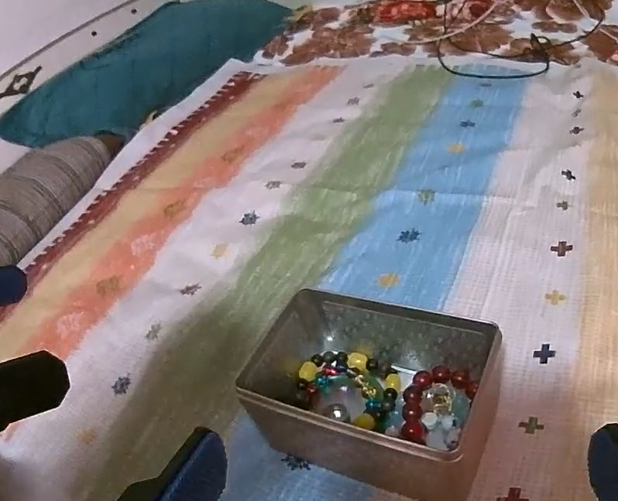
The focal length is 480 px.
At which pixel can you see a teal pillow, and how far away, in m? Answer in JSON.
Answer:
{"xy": [145, 50], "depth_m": 0.918}

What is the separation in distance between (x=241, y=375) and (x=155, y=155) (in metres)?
0.592

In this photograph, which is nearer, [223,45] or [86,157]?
[86,157]

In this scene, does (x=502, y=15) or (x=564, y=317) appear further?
(x=502, y=15)

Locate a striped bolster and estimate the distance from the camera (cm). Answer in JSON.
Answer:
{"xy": [22, 209], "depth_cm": 67.5}

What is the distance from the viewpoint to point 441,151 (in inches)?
21.10

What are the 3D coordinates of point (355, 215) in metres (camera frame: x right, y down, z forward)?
(0.047, -0.036, 0.482)

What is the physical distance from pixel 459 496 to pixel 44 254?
0.638m

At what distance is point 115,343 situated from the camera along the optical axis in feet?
1.404

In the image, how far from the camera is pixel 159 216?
1.953 ft

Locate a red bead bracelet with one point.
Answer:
(440, 401)

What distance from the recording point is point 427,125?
592 mm

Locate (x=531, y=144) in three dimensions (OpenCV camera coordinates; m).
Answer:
(0.250, -0.129, 0.499)

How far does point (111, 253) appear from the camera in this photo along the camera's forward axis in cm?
56.4

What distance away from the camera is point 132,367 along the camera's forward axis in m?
0.396

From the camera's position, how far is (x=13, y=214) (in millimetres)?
665

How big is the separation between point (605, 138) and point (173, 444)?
54.8 cm

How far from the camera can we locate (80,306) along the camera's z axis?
1.619 feet

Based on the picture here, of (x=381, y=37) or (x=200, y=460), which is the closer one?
(x=200, y=460)

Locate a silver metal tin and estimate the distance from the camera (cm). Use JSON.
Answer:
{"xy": [353, 447], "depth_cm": 23.7}

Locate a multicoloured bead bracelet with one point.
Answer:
[345,383]

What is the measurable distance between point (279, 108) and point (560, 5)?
1.965ft
